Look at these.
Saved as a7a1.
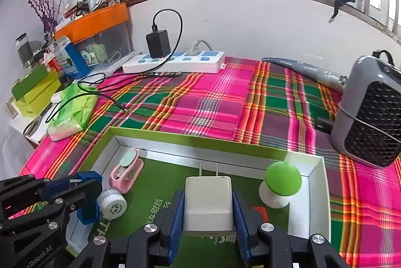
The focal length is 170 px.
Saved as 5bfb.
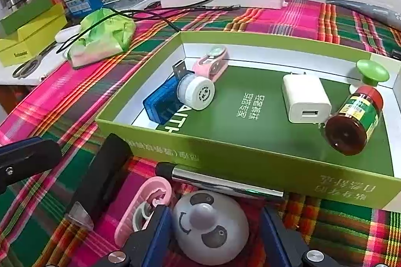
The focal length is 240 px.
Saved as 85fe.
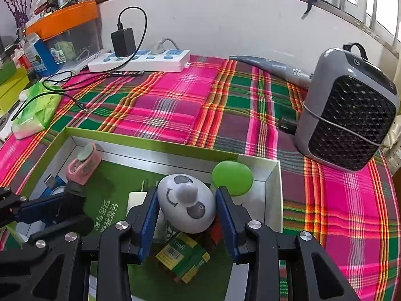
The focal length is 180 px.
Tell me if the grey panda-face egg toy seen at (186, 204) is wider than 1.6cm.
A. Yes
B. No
A. Yes
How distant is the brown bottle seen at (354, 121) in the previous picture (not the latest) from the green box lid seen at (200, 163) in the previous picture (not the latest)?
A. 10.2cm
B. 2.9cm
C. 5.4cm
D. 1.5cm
A. 10.2cm
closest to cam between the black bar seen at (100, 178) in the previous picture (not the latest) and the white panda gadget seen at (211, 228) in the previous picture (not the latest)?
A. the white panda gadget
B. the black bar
A. the white panda gadget
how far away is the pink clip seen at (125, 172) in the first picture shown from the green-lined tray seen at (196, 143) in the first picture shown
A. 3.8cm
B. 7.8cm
B. 7.8cm
